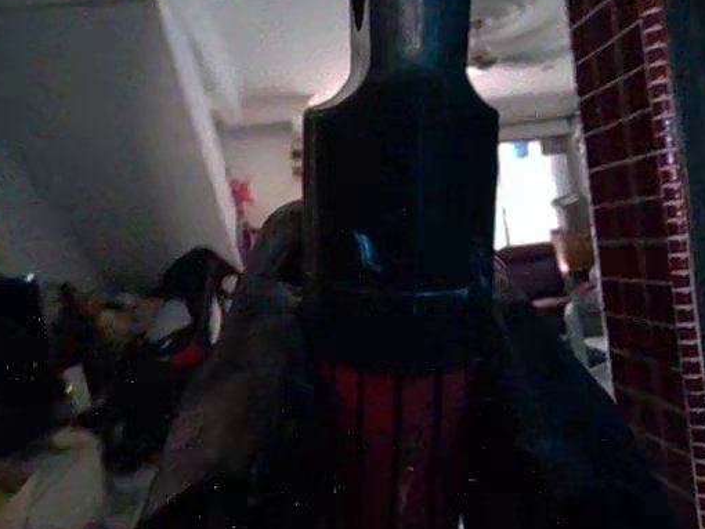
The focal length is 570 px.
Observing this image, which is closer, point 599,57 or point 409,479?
point 409,479

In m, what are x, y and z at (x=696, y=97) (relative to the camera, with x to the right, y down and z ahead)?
(0.353, -0.172, 0.581)

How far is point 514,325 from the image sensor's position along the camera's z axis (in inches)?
2.69

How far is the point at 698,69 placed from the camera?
581 mm

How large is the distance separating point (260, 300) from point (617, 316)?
0.74 m

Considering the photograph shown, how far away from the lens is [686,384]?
0.61 metres

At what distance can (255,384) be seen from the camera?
6.2cm

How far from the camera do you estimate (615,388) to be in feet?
2.45

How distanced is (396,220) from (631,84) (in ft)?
2.24

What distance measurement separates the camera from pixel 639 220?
25.72 inches

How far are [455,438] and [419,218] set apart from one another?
0.087 ft

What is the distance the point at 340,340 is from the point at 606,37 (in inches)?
28.63

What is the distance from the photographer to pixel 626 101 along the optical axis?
0.64 metres

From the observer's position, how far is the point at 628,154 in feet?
2.16

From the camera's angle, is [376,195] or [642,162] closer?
[376,195]

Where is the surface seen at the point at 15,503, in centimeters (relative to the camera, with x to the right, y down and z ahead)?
(-65.0, 46.2, 108.5)

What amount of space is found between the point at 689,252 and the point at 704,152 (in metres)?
0.10

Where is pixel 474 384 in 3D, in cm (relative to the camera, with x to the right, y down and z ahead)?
(1.4, 1.4, 6.6)

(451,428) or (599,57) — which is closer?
(451,428)

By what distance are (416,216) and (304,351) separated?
0.02 m

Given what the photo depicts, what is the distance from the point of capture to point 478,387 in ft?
0.21
